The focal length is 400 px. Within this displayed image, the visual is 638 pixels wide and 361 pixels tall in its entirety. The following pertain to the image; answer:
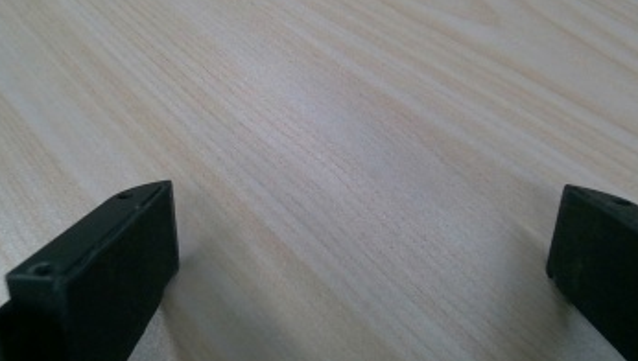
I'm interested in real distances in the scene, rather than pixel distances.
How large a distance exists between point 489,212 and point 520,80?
0.048 m

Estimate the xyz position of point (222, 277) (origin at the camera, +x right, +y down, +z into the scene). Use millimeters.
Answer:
(-23, 23, 98)

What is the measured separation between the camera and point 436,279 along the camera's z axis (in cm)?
9.7

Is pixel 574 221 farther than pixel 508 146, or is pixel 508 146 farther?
pixel 508 146

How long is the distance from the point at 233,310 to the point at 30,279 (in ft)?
0.170

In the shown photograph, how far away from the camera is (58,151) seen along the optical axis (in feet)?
0.371

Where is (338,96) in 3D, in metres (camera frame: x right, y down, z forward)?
(0.006, -0.025, 0.121)

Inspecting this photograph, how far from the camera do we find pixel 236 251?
10.1 centimetres

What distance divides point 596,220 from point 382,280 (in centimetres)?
4.6

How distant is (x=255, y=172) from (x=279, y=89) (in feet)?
0.095

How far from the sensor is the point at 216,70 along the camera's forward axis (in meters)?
0.125

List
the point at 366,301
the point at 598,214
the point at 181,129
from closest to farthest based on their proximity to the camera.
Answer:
the point at 598,214 < the point at 366,301 < the point at 181,129

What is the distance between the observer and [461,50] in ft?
0.421

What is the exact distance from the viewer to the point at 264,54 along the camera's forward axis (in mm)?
128

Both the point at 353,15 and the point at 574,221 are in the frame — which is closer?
the point at 574,221

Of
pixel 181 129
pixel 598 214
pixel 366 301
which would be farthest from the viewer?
pixel 181 129

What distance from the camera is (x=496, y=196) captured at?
10.6cm

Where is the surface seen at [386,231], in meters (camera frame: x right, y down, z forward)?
(0.017, 0.013, 0.102)

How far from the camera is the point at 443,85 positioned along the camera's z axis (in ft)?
0.401

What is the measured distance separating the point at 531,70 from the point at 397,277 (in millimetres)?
80

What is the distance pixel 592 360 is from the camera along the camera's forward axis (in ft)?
0.293

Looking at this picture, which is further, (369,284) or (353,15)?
(353,15)

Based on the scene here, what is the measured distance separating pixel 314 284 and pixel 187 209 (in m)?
0.039
